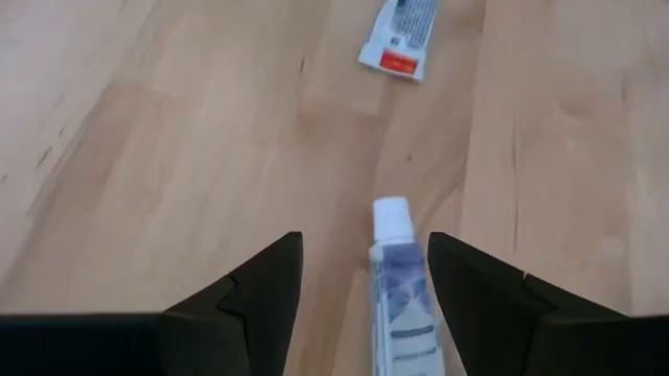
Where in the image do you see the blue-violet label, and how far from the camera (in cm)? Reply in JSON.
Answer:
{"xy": [402, 303], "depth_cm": 13.2}

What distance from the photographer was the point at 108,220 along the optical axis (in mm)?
146

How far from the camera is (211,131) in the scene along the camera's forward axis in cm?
16.4

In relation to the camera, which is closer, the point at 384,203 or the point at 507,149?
the point at 384,203

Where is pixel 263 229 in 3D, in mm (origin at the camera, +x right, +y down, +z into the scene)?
(-33, 17, 153)

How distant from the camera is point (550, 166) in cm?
18.4

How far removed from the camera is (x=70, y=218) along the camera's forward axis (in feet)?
0.472

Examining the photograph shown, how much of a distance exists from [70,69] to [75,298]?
4.34 inches

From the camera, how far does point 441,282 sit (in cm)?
9.5

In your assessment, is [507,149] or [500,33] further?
[500,33]

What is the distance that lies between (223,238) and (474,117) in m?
0.145

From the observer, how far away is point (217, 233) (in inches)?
5.91

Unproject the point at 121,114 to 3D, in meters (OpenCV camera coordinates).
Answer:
(-0.103, -0.037, 0.161)

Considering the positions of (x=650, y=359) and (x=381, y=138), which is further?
(x=381, y=138)

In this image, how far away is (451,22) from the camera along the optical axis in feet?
0.677

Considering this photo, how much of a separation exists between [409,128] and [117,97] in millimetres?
146

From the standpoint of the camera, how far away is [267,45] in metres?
0.184

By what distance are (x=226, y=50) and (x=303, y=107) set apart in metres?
0.052
